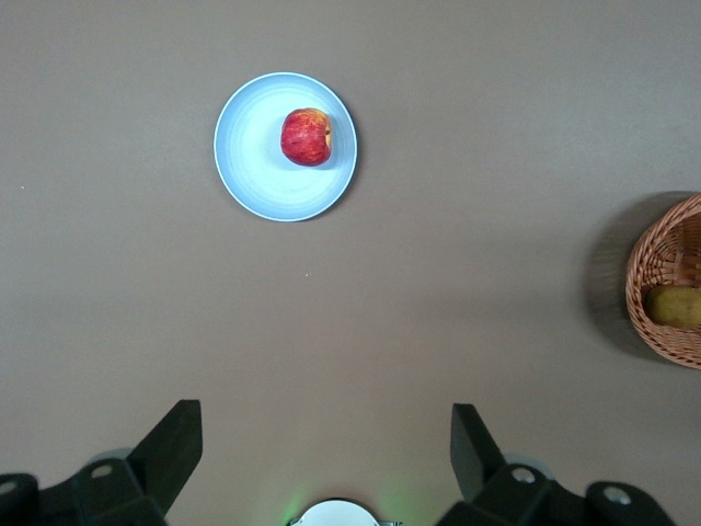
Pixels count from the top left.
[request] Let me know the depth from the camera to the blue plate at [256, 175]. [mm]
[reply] 609 millimetres
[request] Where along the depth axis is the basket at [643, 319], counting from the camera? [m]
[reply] 0.564 metres
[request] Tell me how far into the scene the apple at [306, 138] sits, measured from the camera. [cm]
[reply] 53.0 centimetres
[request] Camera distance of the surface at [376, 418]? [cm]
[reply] 67.8 centimetres
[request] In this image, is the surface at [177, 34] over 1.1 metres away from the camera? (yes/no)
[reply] No
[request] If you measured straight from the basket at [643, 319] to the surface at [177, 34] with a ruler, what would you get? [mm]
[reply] 746 millimetres
